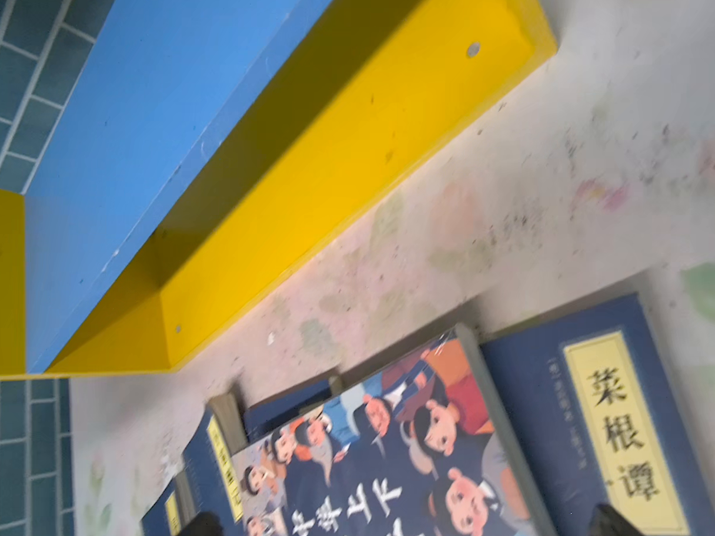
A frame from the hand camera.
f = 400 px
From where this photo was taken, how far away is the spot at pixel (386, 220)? About 12.7 inches from the camera.
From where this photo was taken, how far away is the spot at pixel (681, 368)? About 7.2 inches from the camera.
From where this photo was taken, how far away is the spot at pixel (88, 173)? About 13.8 inches from the camera.
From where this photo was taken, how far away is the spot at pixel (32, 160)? About 28.1 inches from the camera.
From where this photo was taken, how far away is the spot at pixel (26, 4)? About 21.0 inches from the camera.
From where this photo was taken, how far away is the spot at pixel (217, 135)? About 9.3 inches from the camera.
